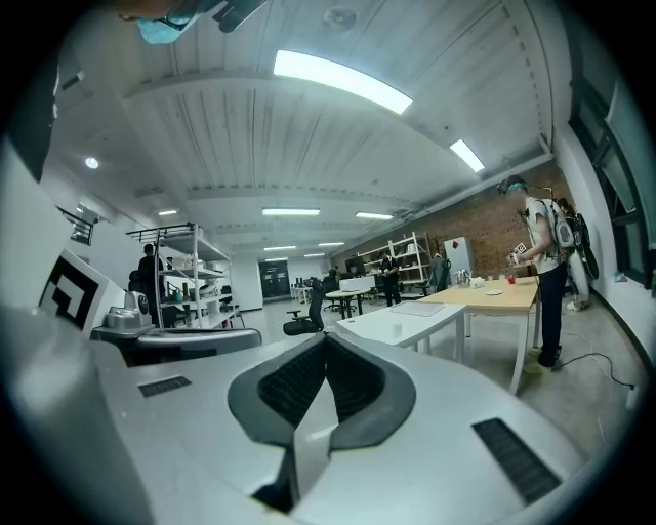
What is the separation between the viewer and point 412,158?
2.199 m

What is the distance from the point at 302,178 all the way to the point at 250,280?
5.424 meters

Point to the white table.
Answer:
(404, 320)

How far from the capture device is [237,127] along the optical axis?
1.268 metres

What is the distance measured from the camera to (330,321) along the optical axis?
3667mm

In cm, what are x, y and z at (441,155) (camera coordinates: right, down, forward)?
(198.8, -178.7, 207.1)

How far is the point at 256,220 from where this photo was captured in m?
3.870

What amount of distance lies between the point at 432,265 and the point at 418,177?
2174 mm

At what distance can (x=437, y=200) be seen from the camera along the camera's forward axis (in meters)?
3.882

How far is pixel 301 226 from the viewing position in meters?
4.656

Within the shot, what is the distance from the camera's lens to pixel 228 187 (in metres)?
2.252

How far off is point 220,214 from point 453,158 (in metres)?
4.767

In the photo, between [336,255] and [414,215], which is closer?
[414,215]

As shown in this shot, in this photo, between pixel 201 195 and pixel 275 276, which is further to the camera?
pixel 275 276

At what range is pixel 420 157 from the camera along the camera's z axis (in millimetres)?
2164

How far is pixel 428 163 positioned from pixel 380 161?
3.317 ft

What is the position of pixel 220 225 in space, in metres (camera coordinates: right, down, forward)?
(-2.870, -0.848, 3.616)

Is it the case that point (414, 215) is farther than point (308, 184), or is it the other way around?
point (414, 215)
